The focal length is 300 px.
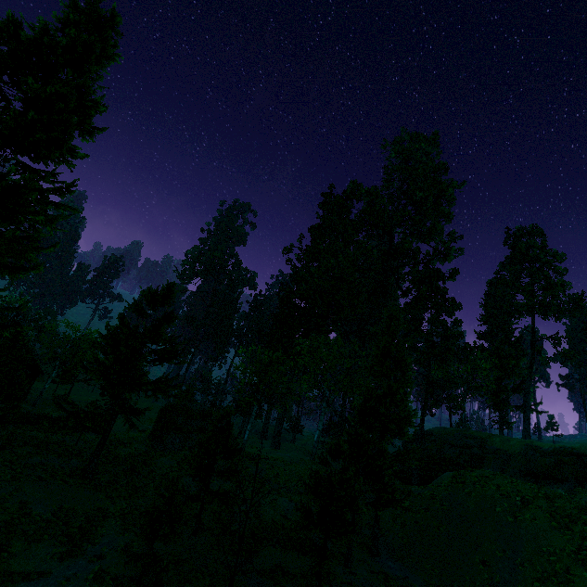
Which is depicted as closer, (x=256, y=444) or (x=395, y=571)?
(x=395, y=571)

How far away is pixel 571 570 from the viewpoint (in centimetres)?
1335

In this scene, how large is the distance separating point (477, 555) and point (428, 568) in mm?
2981

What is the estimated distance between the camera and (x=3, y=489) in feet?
52.6

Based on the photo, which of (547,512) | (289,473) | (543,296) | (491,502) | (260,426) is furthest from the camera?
(260,426)

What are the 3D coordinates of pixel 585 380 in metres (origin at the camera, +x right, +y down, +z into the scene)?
(65.51, 19.58, 67.09)

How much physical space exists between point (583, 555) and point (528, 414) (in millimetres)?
28521

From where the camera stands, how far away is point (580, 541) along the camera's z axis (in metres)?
14.1

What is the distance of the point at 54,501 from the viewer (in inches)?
649

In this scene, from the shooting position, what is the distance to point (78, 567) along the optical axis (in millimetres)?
11946

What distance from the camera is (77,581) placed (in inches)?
429

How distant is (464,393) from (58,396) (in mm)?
57925

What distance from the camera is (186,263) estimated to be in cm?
6970

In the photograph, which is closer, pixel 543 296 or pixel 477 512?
pixel 477 512

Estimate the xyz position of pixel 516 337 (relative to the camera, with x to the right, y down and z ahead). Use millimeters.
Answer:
(40887, 8026, 54866)

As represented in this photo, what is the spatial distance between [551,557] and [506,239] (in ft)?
141

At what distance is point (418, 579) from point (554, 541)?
286 inches

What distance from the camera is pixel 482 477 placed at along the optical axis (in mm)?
20098

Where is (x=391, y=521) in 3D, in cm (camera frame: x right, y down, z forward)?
(724, 1687, 2206)

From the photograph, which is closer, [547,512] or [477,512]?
[547,512]

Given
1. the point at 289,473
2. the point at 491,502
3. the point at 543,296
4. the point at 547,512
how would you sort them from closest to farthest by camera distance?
the point at 547,512
the point at 491,502
the point at 289,473
the point at 543,296

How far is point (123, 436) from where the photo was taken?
33.7 m

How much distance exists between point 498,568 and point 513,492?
4224 mm
